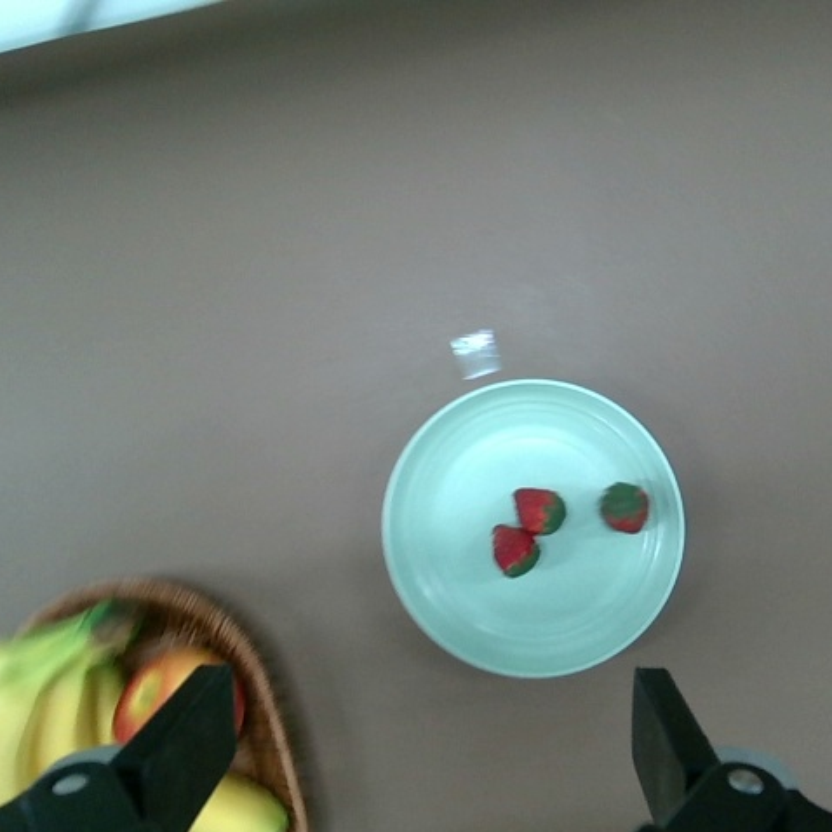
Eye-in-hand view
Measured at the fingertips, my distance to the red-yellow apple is 34.0 cm.
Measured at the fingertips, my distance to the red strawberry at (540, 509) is 27.6 cm.
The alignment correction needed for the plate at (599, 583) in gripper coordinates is 9.2 cm right and 7.1 cm down.
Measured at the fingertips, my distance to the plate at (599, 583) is 31.1 cm.
